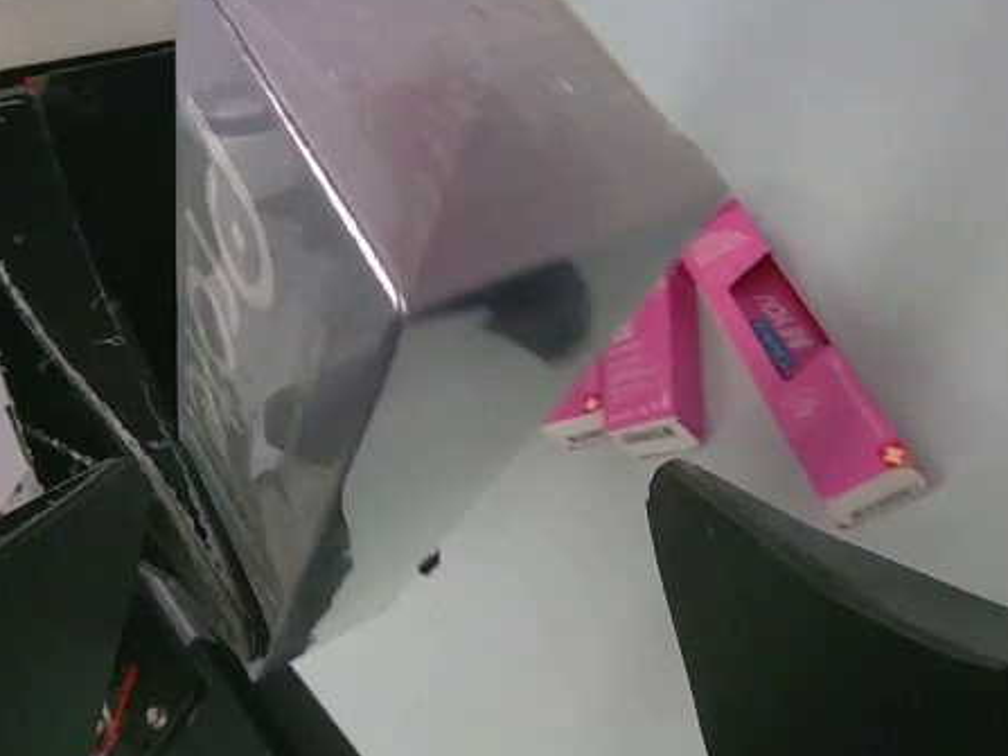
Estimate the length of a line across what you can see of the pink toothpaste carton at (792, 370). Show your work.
Actual size ≈ 3.4 cm
Edge pixels: (761, 392), (832, 343)
Size in the image = √((832 - 761)² + (392 - 343)²) = 86 px
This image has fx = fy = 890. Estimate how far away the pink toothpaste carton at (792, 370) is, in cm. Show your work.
Distance from the camera = focal length × actual size / size in the image = 890 × 3.4 / 86 = 35.2 cm
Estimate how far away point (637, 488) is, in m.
0.432
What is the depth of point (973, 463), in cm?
34.1
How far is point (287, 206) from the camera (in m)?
0.076
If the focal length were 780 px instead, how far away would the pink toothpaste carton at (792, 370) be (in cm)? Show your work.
Distance from the camera = focal length × actual size / size in the image = 780 × 3.4 / 86 = 30.8 cm
